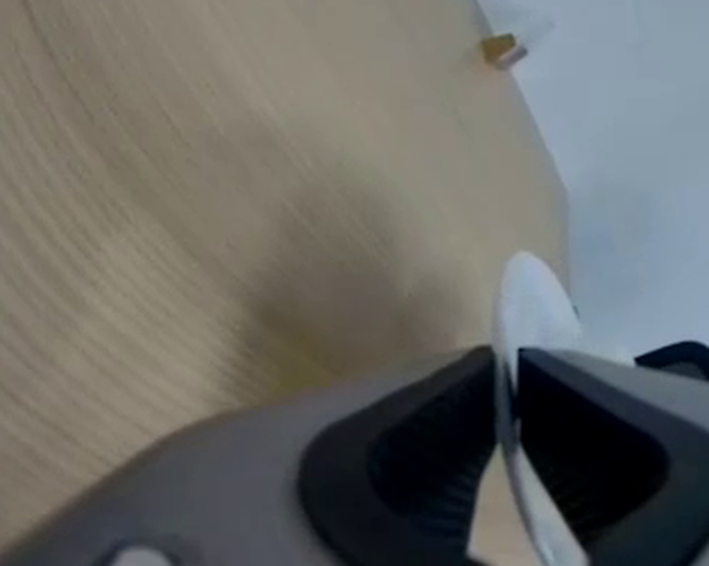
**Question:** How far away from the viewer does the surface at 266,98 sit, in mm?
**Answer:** approx. 207 millimetres

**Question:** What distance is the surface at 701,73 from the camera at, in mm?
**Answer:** approx. 355 millimetres

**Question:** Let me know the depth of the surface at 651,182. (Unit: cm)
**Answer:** approx. 59.8 centimetres

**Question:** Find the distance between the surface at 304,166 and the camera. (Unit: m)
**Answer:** approx. 0.225 metres

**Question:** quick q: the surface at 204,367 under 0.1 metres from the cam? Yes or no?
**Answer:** no

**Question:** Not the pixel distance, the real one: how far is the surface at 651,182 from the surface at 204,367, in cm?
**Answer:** approx. 92.8 centimetres

